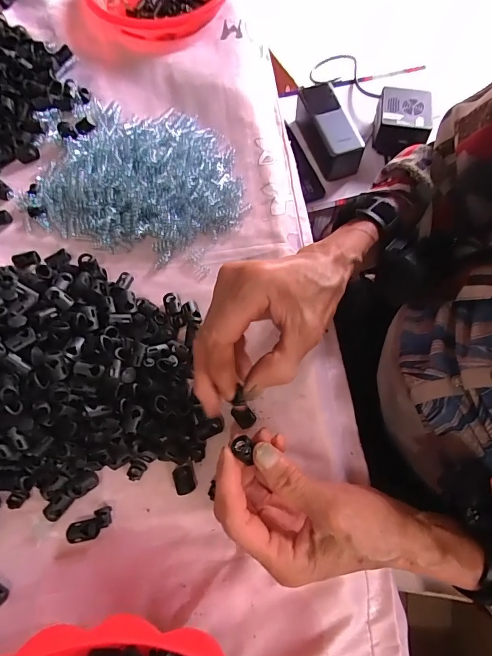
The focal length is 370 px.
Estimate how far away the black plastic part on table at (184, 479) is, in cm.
27.8
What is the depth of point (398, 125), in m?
0.53
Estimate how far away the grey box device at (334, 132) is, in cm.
55.4
